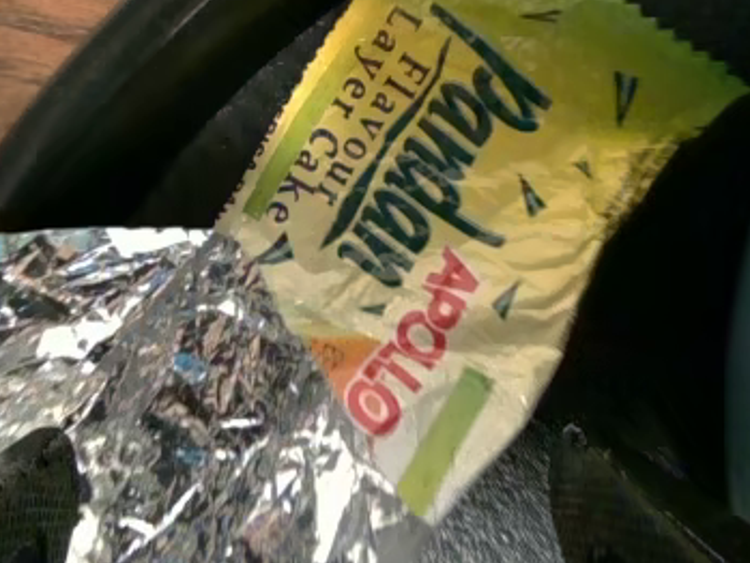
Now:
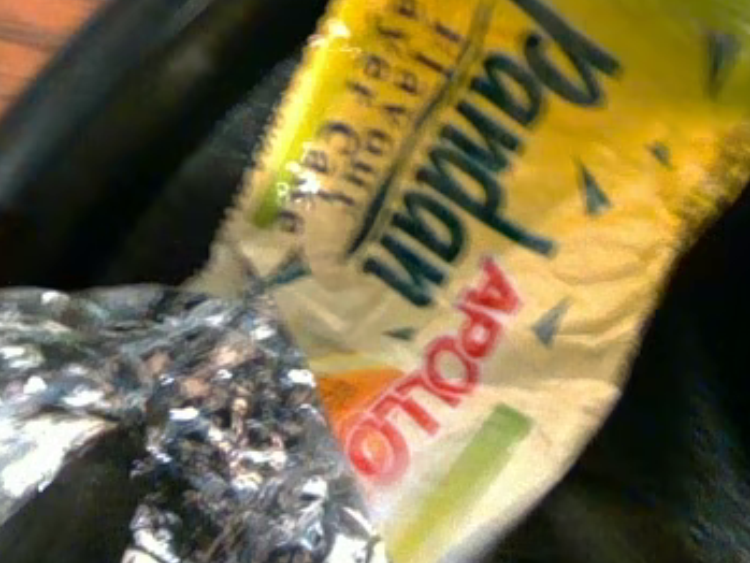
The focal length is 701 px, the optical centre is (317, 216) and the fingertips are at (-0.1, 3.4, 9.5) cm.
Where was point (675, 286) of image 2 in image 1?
[602, 269]
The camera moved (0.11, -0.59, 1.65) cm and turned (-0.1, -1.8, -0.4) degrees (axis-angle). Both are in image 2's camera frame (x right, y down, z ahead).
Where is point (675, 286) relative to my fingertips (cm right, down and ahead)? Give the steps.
In image 1: (602, 269)
Lens distortion: small
With the camera's turn undone = (602, 269) rotated by (0.1, 1.8, 0.4) degrees = (628, 271)
Shift in x = 628 - 675 = -47 px
Pixels from centre = 628 - 317 = 311 px
Depth = (focal length * move right - pixels from centre * move ahead) / shift = (701 * 0.11 - 311 * 1.65) / (-47) = (77.11 - 513.15) / (-47) = -436.04 / (-47) = 9.3 cm
Right of the camera = (x - centre x) * depth / focal length = (675 - 317) * 9.3 / 701 = 4.7 cm
Down from the camera = (y - centre y) * depth / focal length = (286 - 216) * 9.3 / 701 = 0.9 cm
Offset = (right, down, depth) - fingertips = (4.7, 0.9, 9.3) - (-0.1, 3.4, 9.5) = (4.8, -2.5, -0.2) cm
Is that point where the fingertips would close? no
